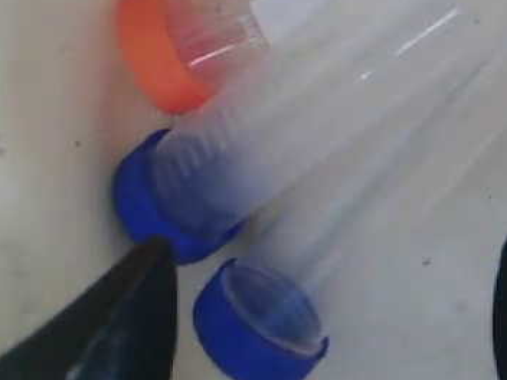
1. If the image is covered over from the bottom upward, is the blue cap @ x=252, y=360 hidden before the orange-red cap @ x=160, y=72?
yes
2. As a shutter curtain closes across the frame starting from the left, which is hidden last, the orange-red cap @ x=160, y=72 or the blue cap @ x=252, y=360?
the blue cap
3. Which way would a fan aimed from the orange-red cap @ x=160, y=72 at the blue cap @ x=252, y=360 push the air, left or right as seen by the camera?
right
